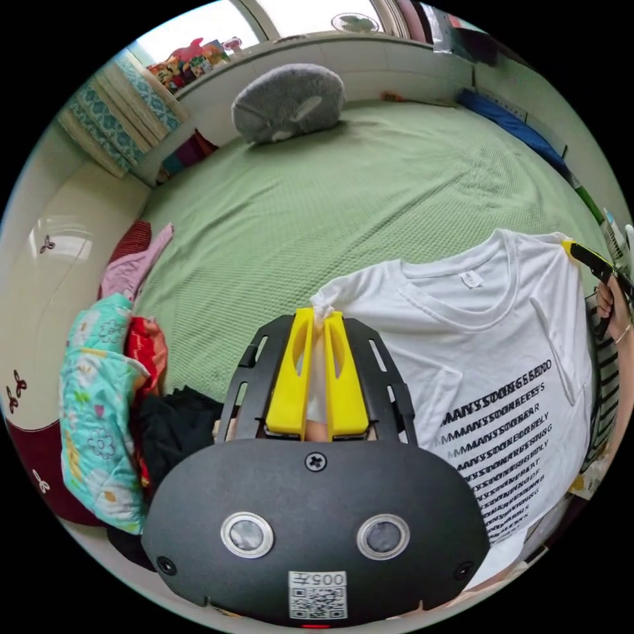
1. At which pixel can you see a green bed, and how far away, in centimetres?
column 317, row 198, 35 cm
2. whats closer to the camera the surface at column 323, row 199 or the surface at column 409, row 305
Reply in plain English.
Going with the surface at column 409, row 305.
